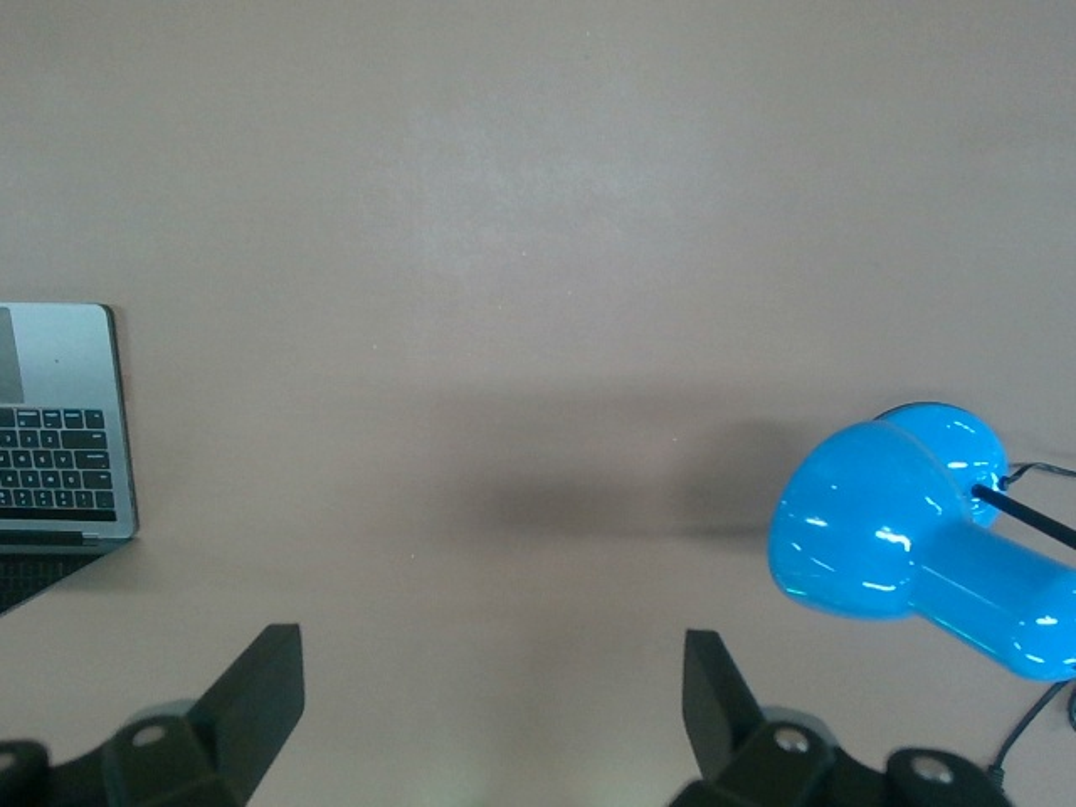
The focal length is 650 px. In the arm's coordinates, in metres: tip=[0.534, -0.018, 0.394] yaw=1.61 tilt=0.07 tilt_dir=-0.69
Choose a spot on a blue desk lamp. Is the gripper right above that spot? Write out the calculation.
Blue desk lamp: at (908, 538)
Spot straight below the gripper: (547, 396)
Error right in the image: about 0.181 m
Error up in the image: about -0.030 m
Image right, in the arm's axes = (cos(yaw), sin(yaw)) = (cos(1.61), sin(1.61)) = (-0.039, 0.999)
Image up, in the arm's axes = (-sin(yaw), cos(yaw)) = (-0.999, -0.039)
Move = error right * image right + error up * image up = 0.181 * (-0.039, 0.999) + (-0.030) * (-0.999, -0.039) = (0.023, 0.182) m
Target = tip + move = (0.534, -0.018) + (0.023, 0.182) = (0.557, 0.164) m
Distance to move = sqrt(0.023^2 + 0.182^2) = 0.183 m
Lined up (within 0.02 m)? 0.183 >= 0.02, so no
